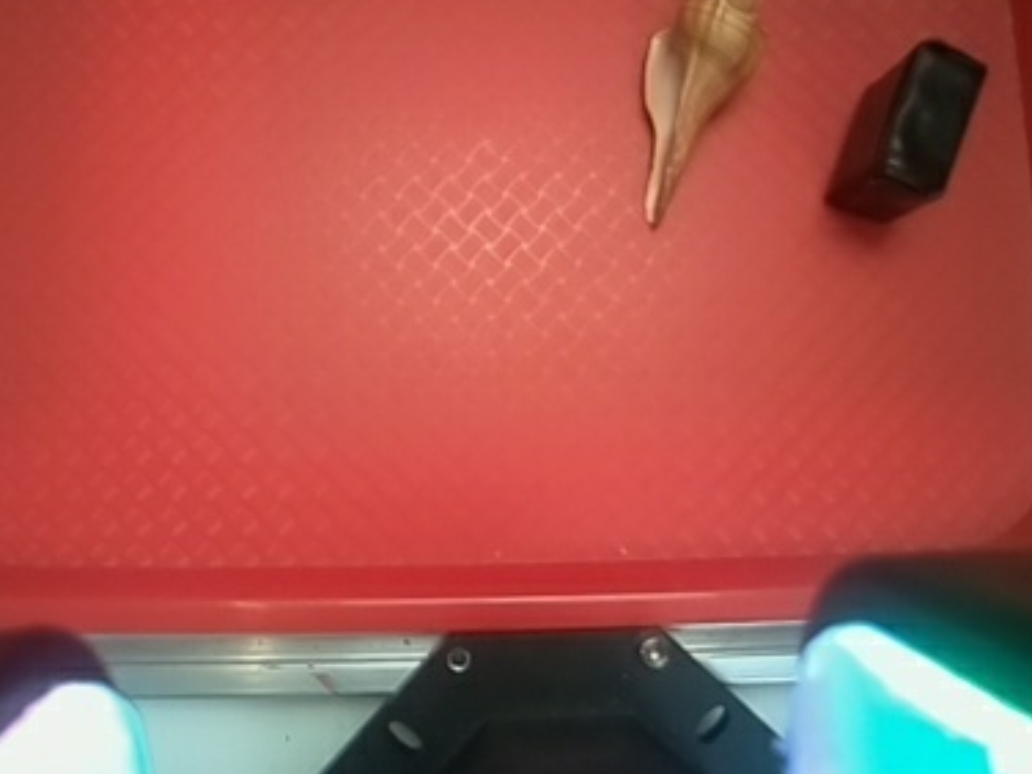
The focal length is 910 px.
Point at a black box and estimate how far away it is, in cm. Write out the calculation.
Pixel: (907, 130)
Edges: (874, 221), (941, 41)
Apparent size = √((941 − 874)² + (221 − 41)²) = 192 px
Real size ≈ 5.7 cm
Distance = focal length × real size / apparent size = 910 × 5.7 / 192 = 27.0 cm
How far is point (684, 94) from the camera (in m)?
0.28
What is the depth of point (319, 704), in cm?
29.4
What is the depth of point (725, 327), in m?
0.29
